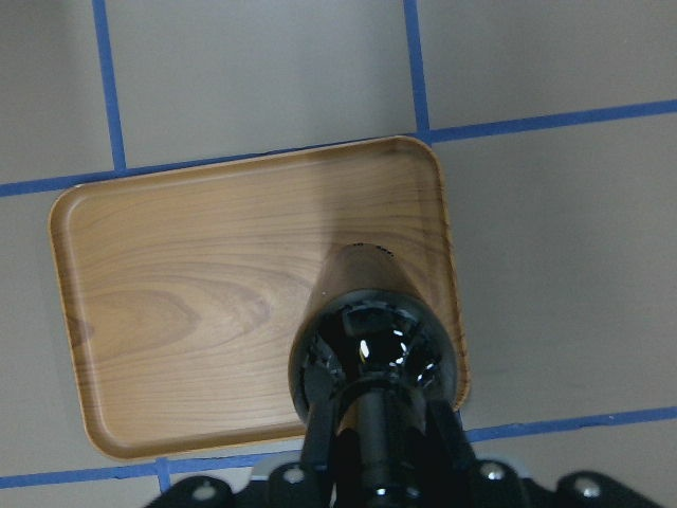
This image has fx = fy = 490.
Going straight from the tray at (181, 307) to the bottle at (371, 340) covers 24.7 cm.
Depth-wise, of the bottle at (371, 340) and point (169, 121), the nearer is the bottle at (371, 340).
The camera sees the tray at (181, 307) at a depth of 39.4 cm.
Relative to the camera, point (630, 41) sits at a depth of 37.7 cm.
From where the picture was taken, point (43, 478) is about 40.6 cm away.
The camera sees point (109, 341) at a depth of 39.6 cm.
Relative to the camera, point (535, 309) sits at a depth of 39.1 cm.
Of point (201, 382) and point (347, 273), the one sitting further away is point (201, 382).
